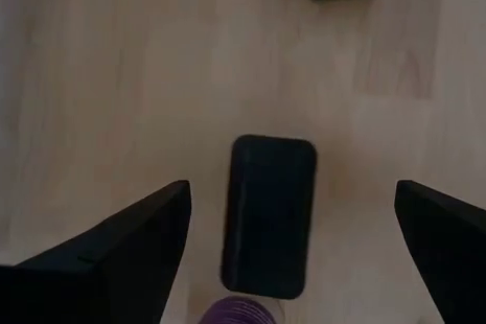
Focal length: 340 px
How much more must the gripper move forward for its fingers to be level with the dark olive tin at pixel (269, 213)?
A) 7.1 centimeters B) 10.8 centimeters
A)
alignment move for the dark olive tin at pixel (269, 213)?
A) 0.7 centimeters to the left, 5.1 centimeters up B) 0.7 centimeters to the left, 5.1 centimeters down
B)
